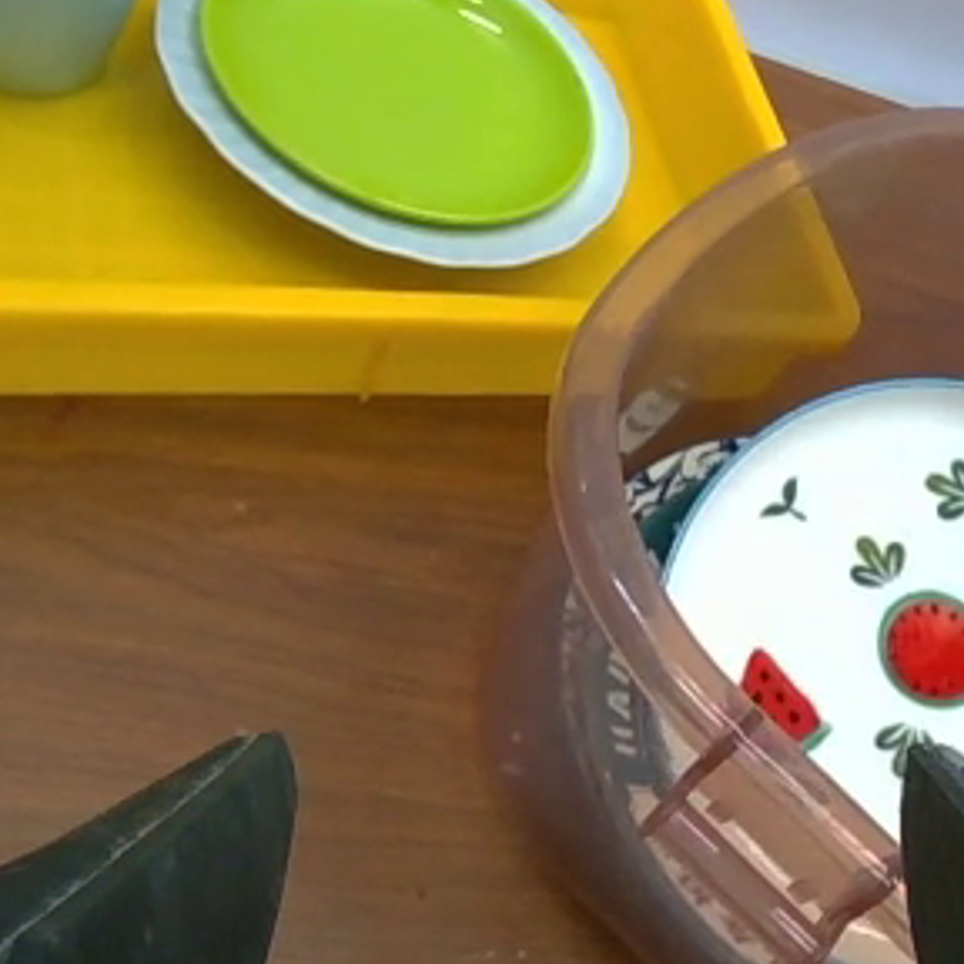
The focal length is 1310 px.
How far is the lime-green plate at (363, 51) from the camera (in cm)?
48.8
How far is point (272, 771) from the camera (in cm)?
14.1
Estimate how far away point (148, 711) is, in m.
0.375
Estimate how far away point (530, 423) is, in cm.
48.7
